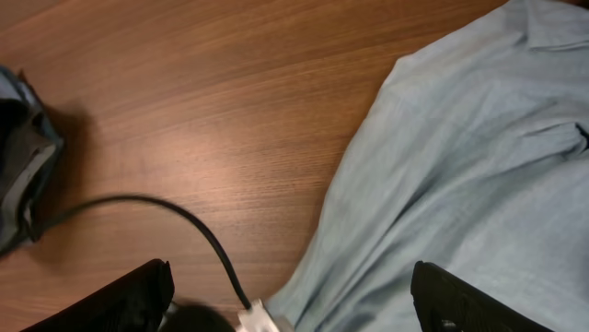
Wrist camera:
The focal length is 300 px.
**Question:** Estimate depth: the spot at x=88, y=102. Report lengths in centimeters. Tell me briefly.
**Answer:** Looks like 47.6 cm.

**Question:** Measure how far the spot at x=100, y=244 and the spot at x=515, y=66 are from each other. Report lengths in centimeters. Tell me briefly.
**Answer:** Just about 55.7 cm.

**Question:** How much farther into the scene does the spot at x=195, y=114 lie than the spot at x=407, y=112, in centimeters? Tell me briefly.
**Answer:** Close to 9.0 cm.

